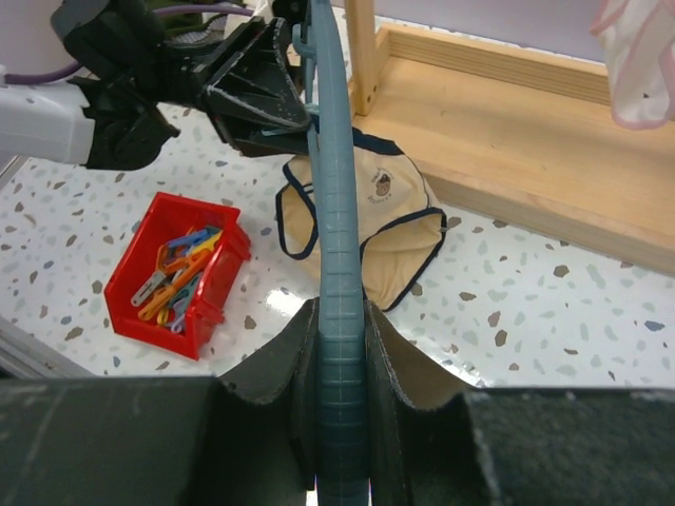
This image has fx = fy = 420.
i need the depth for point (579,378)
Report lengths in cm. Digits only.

44.6

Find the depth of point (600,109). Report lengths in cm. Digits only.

56.7

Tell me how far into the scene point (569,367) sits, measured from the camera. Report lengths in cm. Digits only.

45.1

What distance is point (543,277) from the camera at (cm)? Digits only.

49.4

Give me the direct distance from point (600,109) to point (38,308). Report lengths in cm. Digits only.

82.9

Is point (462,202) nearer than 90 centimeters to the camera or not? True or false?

True.

